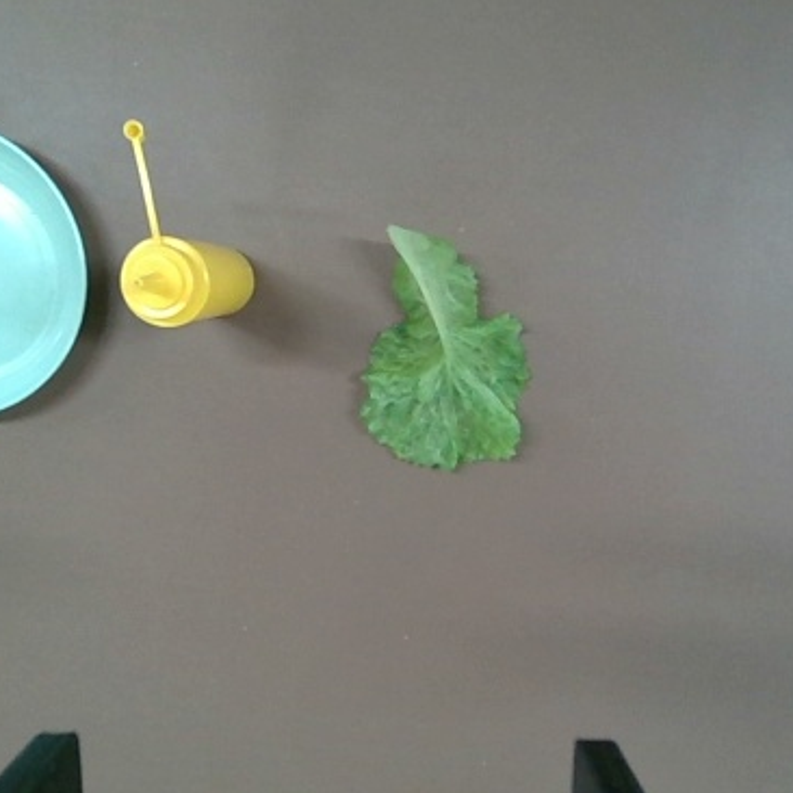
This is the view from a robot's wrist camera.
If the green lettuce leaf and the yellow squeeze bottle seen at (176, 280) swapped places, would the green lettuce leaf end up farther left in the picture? Yes
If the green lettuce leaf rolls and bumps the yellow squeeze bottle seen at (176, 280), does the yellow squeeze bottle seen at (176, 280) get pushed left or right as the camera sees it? Left
